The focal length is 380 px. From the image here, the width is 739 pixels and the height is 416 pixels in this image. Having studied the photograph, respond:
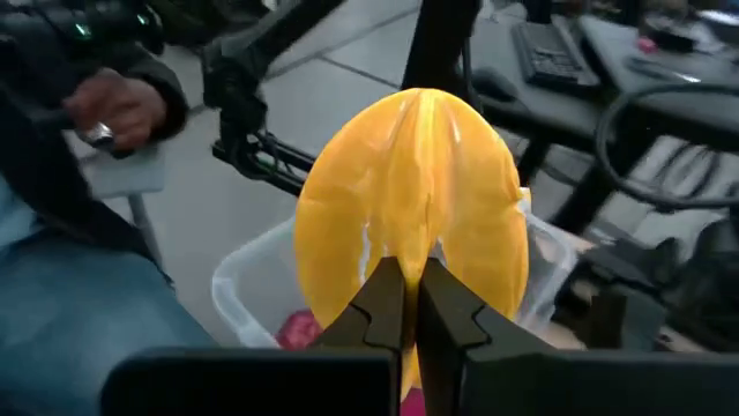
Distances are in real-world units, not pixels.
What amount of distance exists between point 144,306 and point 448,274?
2.149 feet

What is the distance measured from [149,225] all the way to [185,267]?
854 millimetres

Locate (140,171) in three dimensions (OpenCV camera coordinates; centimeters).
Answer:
(-38.3, -6.4, 62.1)

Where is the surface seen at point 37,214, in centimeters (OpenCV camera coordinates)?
(-50.2, 0.6, 56.1)

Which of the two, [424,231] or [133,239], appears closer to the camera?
[424,231]

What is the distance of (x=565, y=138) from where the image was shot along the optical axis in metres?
0.72

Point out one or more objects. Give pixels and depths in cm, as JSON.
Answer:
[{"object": "yellow pepper", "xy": [411, 220], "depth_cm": 10.0}]

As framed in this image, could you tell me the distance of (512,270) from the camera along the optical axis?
11.8 cm

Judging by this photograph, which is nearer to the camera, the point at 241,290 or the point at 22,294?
the point at 241,290

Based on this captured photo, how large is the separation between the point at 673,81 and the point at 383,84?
2369mm

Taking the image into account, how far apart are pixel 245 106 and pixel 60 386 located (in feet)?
1.49

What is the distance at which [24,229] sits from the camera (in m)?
0.56

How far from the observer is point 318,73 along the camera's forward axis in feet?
9.59

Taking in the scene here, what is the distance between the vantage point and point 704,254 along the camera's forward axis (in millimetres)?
247

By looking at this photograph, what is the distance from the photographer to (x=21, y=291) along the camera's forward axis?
0.54 metres

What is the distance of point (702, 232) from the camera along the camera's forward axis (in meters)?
0.27

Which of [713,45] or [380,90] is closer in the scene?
[713,45]

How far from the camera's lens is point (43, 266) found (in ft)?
1.87
